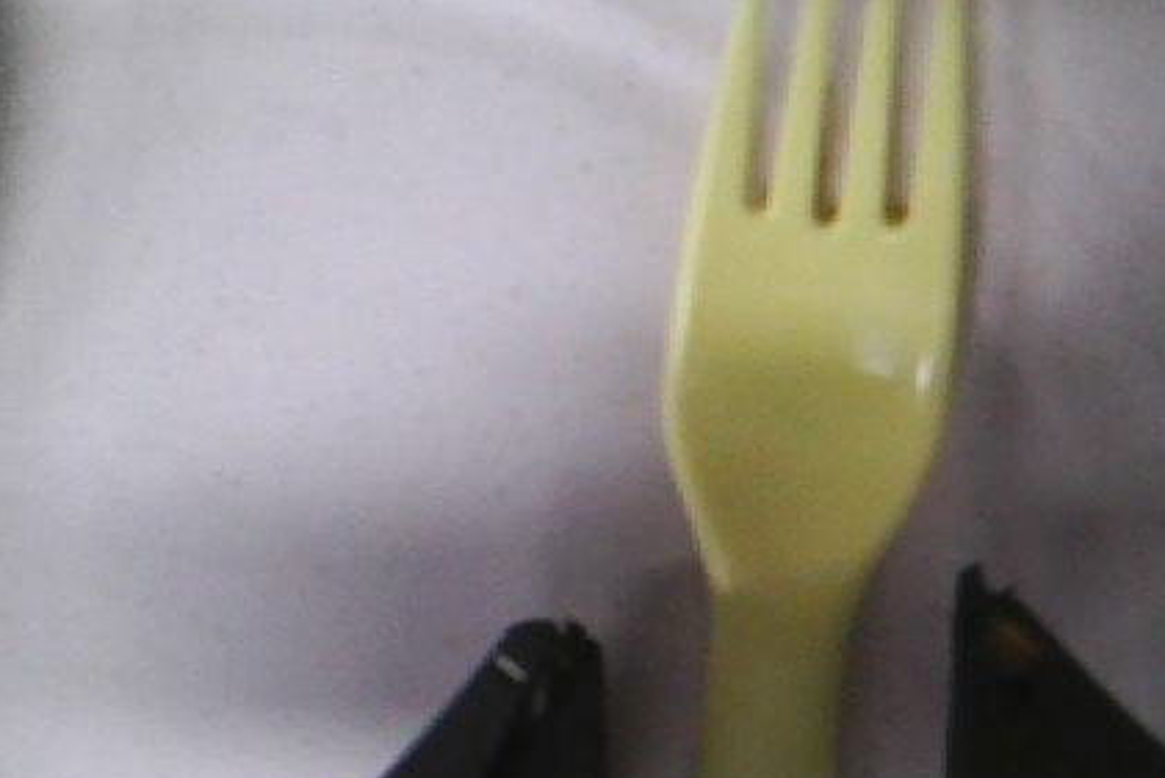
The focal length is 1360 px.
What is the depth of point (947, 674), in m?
0.129
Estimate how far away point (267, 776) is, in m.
0.133
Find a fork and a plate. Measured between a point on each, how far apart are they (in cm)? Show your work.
Fork: pixel (812, 339), depth: about 12.0 cm
Plate: pixel (350, 1), depth: about 12.2 cm
Difference in the image plane: about 5.1 cm
Depth difference = 12.2 - 12.0 = 0.2 cm
Total distance = sqrt(difference in the image plane^2 + depth difference^2) = sqrt(5.1^2 + 0.2^2) = 5.1 cm
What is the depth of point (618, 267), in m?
0.125
